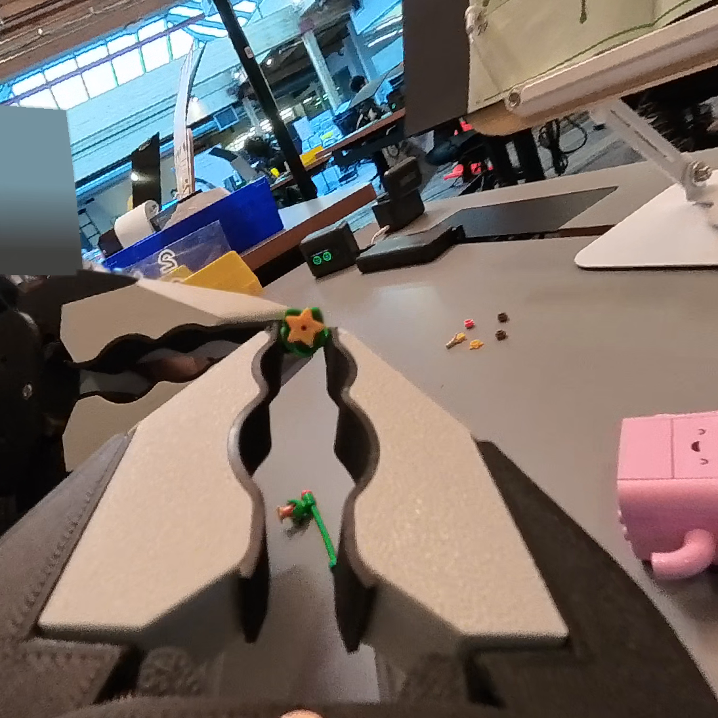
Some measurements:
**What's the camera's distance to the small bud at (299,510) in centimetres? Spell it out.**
Thirty centimetres

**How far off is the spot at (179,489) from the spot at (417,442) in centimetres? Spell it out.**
Four centimetres

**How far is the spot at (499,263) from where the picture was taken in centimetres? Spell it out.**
Fifty-four centimetres

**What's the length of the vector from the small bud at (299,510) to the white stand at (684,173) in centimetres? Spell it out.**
Thirty-nine centimetres

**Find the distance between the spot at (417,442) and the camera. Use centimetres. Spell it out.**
Nine centimetres

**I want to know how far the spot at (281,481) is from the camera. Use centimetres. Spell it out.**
Thirty-five centimetres

